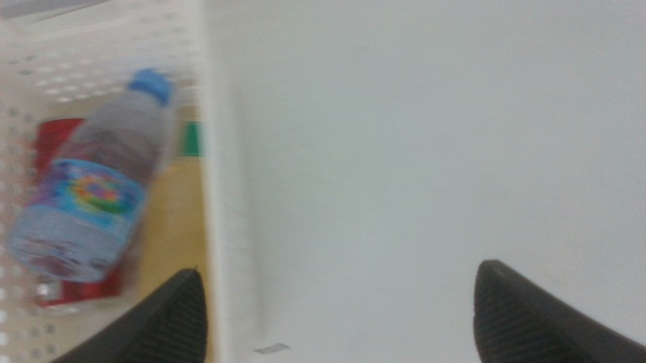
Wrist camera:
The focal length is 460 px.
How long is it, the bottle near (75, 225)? approximately 16.3 centimetres
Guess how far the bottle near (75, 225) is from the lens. approximately 28.3 centimetres
